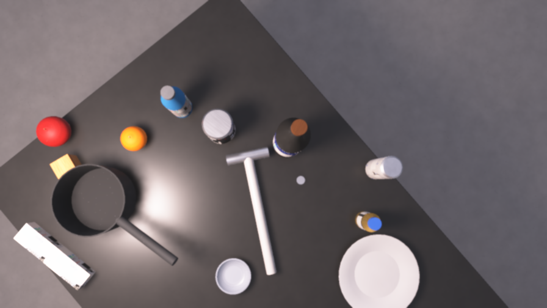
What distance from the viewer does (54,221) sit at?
98.6 cm

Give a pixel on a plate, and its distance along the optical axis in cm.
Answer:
[379,273], 100.9 cm

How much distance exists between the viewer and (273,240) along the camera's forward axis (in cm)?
100.7

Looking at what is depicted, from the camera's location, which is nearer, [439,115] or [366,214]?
[366,214]

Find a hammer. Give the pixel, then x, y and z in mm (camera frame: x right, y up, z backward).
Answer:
(256, 200), at (-43, -118, -988)

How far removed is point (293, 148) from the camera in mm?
827

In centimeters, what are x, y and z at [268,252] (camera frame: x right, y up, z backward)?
(-1.2, -25.0, -97.9)

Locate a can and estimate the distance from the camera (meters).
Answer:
[384, 168], 0.899 meters

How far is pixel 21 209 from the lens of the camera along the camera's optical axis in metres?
0.984

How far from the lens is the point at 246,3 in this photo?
67.99 inches

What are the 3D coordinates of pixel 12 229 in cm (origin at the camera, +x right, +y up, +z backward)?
(-108.6, -31.4, -160.6)

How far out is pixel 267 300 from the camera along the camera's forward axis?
994 mm

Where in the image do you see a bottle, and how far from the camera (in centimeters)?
(176, 101), 88.1 centimeters

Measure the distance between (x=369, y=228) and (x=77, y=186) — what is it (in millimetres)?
745

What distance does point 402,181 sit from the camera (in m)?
1.697

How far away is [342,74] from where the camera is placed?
1722 mm

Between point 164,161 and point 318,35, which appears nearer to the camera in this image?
point 164,161

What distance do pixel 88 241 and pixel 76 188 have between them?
138 mm

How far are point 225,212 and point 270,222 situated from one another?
0.392 feet

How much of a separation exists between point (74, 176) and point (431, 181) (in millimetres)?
1404
